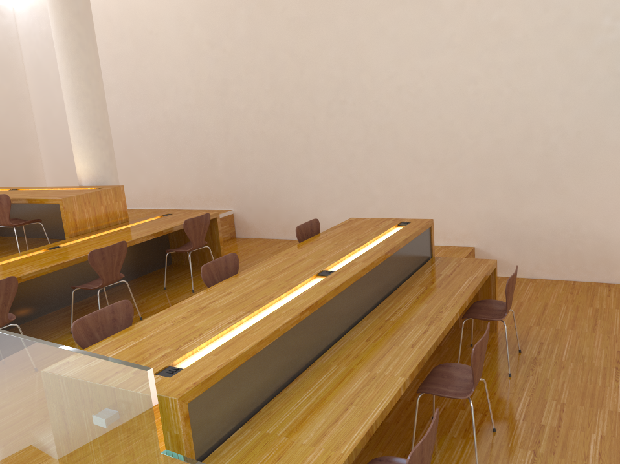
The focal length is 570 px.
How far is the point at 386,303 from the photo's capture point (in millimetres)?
3818

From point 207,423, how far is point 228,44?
5688 mm

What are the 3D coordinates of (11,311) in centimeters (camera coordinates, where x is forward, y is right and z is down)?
(487, -252, 67)

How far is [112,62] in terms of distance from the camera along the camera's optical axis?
8022 millimetres

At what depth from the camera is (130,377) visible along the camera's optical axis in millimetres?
2046

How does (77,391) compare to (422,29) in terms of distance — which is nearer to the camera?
(77,391)

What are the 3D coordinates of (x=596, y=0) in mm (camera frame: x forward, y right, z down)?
(5101, 2551, -2066)

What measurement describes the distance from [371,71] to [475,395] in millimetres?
3804

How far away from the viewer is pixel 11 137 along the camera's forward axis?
28.7 ft

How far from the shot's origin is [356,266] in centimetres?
362

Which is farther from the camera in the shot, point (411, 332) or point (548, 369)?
point (548, 369)

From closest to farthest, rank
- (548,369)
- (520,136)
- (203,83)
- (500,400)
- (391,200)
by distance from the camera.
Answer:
(500,400) → (548,369) → (520,136) → (391,200) → (203,83)

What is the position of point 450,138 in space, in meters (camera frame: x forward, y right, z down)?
(6.00, 1.47, -0.98)

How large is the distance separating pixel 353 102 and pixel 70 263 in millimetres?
3491

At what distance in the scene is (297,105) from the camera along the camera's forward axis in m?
6.78

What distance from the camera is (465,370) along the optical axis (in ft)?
10.7

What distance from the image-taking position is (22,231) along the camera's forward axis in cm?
692

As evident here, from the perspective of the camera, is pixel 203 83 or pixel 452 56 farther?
pixel 203 83

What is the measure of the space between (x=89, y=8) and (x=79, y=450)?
513cm

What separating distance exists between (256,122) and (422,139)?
213cm

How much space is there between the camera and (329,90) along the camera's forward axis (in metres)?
6.54

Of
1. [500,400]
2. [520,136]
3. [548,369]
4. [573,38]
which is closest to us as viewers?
[500,400]

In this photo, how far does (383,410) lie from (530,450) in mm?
1137
